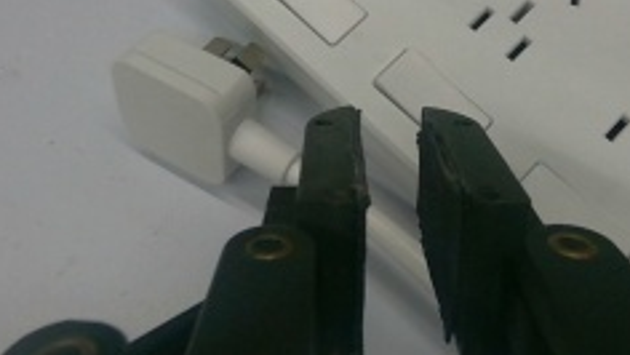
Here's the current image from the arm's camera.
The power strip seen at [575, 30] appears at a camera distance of 14.6 centimeters.
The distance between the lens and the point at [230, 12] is 16.9 centimeters.
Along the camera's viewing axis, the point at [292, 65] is 16.0 centimeters out.
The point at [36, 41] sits 19.4 centimeters from the camera.
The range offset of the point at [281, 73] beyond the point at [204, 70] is 3.2 centimeters.
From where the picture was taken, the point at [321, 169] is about 8.7 centimeters away.
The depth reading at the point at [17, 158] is 18.4 centimeters.
